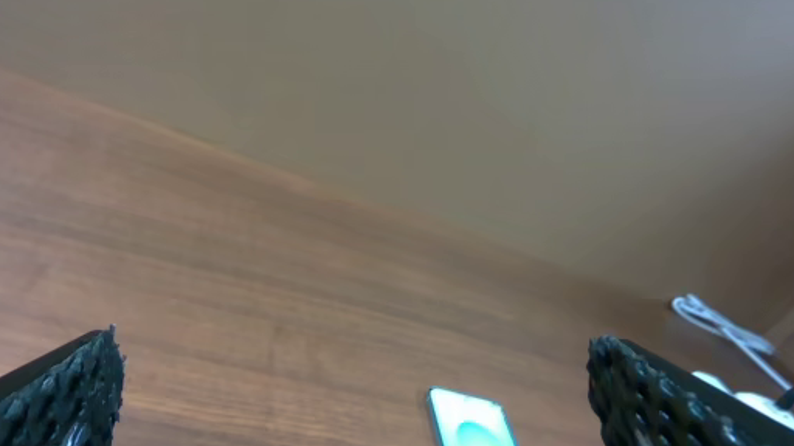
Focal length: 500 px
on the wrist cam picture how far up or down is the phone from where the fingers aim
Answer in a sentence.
In the wrist camera image, the vertical offset of the phone from the gripper's pointing line is 26.6 cm down.
